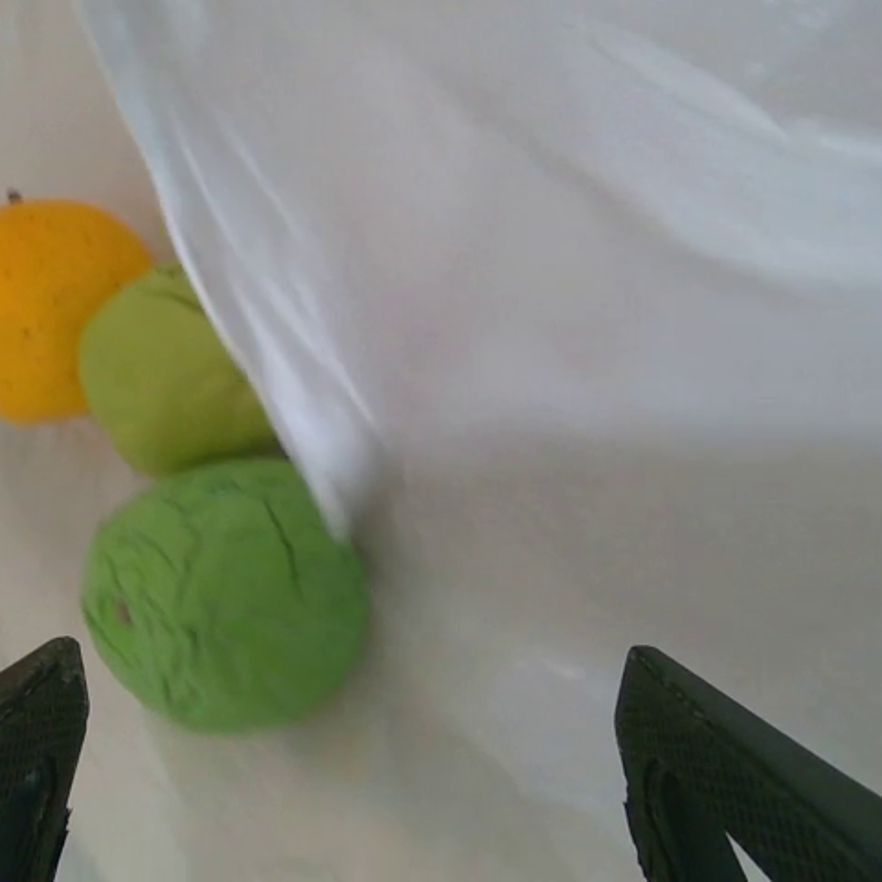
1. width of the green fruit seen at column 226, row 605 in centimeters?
6.1 cm
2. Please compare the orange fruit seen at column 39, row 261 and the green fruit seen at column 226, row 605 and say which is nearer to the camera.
the green fruit
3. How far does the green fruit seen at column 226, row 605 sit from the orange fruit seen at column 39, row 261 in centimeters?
12.0 cm
